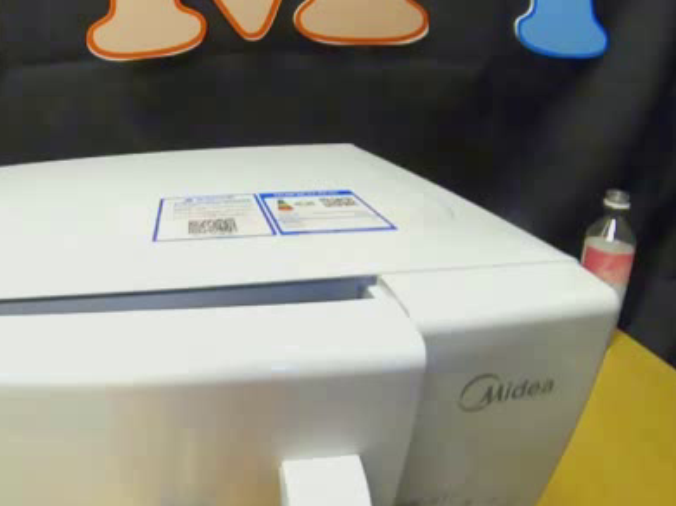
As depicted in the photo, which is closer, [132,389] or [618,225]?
[132,389]

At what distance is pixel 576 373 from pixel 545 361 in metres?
0.02

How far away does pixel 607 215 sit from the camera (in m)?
0.51

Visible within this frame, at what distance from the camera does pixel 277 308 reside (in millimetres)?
125

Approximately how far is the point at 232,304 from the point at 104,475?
57 mm

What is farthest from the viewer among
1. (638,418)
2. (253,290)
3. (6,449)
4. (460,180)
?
(460,180)

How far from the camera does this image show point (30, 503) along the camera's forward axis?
0.361 feet

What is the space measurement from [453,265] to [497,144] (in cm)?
48.9

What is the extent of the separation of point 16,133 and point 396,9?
404 mm

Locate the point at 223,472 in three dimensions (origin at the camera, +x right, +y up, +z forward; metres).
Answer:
(-0.025, -0.059, 0.119)

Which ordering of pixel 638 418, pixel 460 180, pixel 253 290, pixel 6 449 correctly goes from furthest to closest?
pixel 460 180 → pixel 638 418 → pixel 253 290 → pixel 6 449

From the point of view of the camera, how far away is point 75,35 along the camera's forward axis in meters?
0.45

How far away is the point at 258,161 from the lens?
29.5cm

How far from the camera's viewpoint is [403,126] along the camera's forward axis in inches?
21.78

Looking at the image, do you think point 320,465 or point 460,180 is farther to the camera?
point 460,180

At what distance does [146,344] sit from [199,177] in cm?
16.2

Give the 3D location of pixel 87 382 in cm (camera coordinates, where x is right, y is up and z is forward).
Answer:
(-5.0, -3.0, 10.0)

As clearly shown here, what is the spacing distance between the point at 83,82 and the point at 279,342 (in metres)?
0.47

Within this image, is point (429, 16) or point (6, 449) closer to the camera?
point (6, 449)

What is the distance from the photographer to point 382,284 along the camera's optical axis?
0.14m

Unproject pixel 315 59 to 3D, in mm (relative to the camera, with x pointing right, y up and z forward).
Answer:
(-12, 210, 503)

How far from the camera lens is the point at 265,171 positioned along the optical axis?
268 millimetres

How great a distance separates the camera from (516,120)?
1.939 ft
